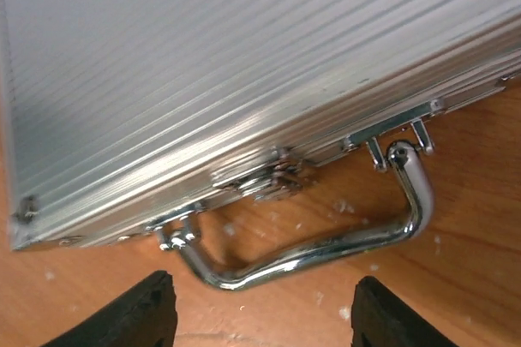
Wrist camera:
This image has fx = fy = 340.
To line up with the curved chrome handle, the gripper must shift right.
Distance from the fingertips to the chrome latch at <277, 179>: 3.6 centimetres.
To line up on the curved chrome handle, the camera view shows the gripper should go up.
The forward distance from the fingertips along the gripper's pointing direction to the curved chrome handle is 2.8 centimetres.
